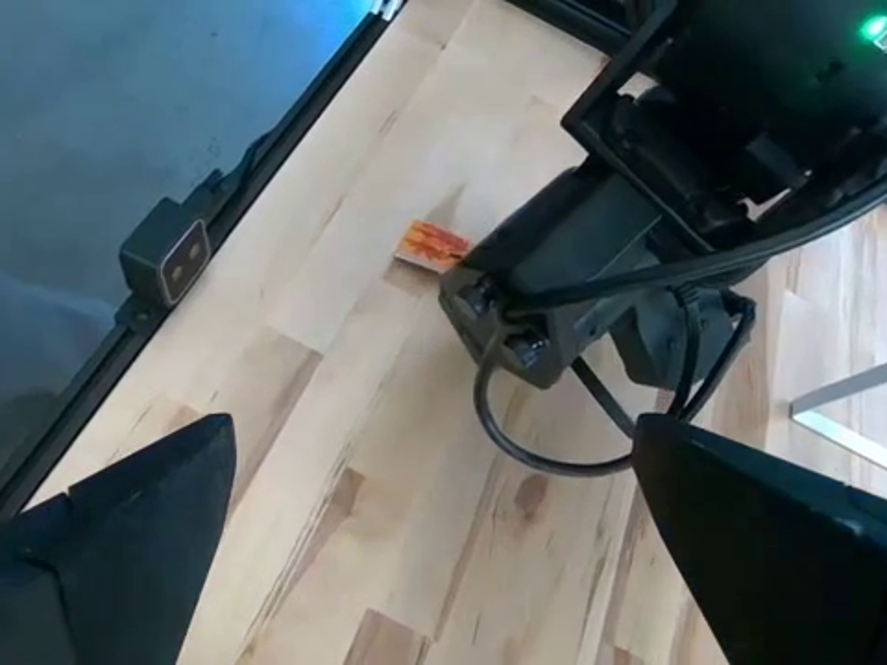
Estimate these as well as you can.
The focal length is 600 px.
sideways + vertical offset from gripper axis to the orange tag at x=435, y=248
right by 2.1 centimetres; down by 4.0 centimetres
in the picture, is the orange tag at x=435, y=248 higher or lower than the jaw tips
higher
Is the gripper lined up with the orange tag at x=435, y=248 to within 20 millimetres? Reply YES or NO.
NO
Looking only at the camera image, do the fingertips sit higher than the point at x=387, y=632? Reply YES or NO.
YES
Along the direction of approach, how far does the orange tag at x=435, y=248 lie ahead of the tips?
~33.1 centimetres
